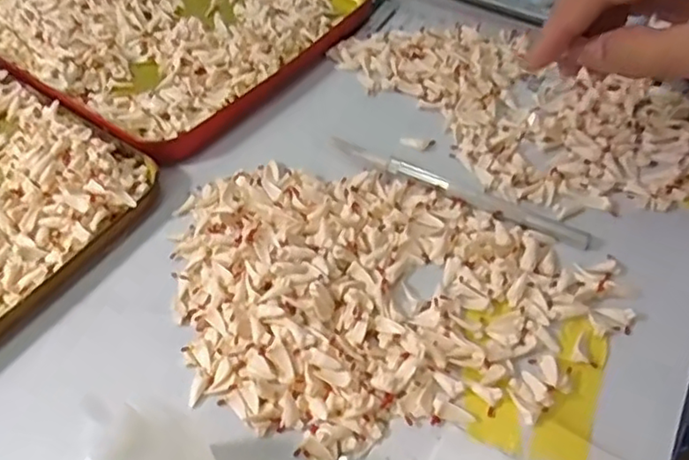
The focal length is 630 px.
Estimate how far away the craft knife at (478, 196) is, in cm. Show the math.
Edges: (334, 142), (592, 243)
Real size across the view ≈ 14.0 cm
Size in the image = √((592 − 334)² + (243 − 142)²) = 277 px
Distance from the camera = focal length × real size ÷ size in the image = 630 × 14.0 ÷ 277 = 31.8 cm
